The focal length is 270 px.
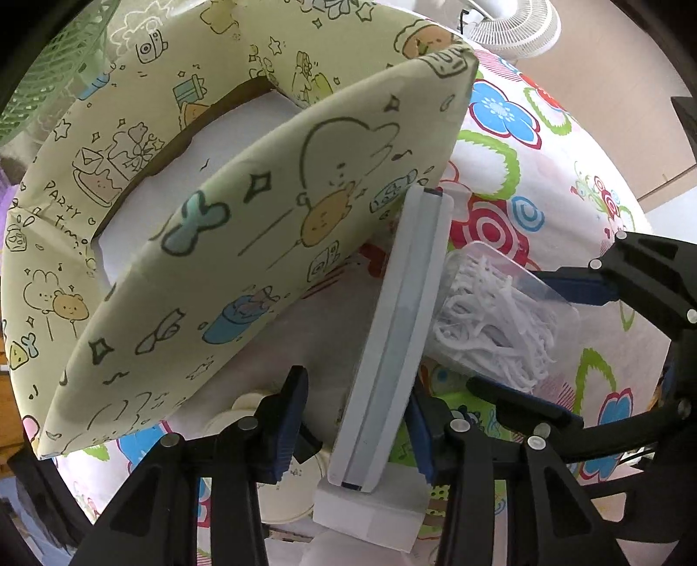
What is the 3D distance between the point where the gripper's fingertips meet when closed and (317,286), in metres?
0.047

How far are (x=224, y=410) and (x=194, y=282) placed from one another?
105 millimetres

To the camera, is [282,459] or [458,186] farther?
[458,186]

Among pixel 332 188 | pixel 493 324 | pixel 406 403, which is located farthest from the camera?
pixel 493 324

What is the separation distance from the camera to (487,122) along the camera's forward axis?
14.9 cm

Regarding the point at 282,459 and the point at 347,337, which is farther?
the point at 347,337

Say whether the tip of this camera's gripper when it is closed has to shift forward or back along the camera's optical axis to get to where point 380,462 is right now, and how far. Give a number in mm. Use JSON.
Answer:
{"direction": "back", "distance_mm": 53}

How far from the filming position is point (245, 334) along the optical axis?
0.332ft

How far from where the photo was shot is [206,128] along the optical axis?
137 millimetres

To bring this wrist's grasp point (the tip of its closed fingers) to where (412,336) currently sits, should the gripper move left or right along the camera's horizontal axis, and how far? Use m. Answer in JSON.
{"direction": "right", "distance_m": 0.020}

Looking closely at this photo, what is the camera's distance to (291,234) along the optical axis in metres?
0.063

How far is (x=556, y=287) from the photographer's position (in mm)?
108

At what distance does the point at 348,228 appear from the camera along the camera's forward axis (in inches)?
3.56

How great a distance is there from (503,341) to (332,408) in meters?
0.090

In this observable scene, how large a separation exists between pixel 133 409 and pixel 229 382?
0.063 m

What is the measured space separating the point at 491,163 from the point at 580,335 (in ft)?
0.430

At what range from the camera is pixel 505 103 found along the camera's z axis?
0.507 ft

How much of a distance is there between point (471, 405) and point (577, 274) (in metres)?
0.087

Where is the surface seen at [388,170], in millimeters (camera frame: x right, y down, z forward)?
(11, -39, 72)

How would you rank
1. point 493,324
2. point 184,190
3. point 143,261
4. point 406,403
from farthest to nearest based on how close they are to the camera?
1. point 184,190
2. point 493,324
3. point 406,403
4. point 143,261

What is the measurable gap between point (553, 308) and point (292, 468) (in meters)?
0.162

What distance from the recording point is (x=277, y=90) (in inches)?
5.56

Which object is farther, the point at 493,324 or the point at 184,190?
the point at 184,190

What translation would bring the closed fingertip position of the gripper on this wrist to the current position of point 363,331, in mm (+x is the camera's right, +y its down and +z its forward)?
(7, -21, 0)

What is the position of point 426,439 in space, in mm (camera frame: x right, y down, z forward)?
(23, 41, 71)

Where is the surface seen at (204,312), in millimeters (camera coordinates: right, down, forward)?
(-37, 2, 60)

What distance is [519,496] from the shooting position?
0.047 meters
